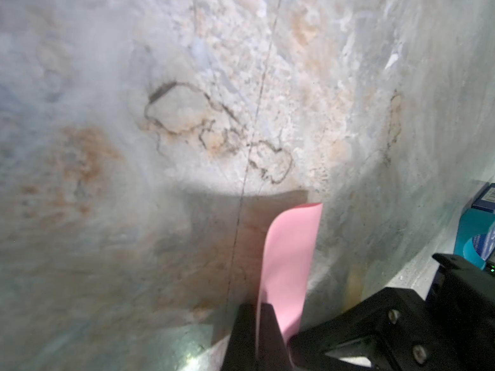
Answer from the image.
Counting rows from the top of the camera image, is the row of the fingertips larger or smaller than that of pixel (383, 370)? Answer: Smaller
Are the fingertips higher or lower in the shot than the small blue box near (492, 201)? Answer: Lower
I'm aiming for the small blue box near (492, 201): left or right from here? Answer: Right
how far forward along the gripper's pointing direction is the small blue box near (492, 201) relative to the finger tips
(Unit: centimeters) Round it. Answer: 16 centimeters
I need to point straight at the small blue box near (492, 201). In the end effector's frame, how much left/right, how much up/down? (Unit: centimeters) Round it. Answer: Right: 28 centimeters; down: 3 centimeters
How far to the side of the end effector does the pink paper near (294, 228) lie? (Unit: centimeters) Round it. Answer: Right: 2 centimeters
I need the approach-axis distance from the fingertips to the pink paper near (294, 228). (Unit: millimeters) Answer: 19 millimeters
